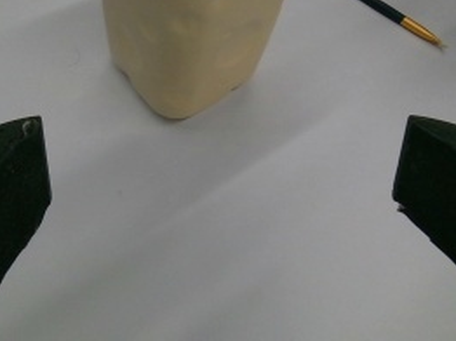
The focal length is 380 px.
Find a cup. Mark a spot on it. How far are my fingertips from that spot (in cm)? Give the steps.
Where the fingertips would meet: at (232, 139), depth: about 11.2 cm
Cup: at (199, 9), depth: about 16.3 cm
Forward = object depth - fingertip depth = 16.3 - 11.2 = 5.1 cm
Right of the fingertips: about -1.0 cm
Down from the fingertips: about -5.5 cm
Total distance = sqrt(forward^2 + right^2 + down^2) = sqrt(5.1^2 + (-1.0)^2 + (-5.5)^2) = 7.6 cm
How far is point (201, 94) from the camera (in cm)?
22.8
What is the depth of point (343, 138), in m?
0.261
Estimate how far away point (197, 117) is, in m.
0.256
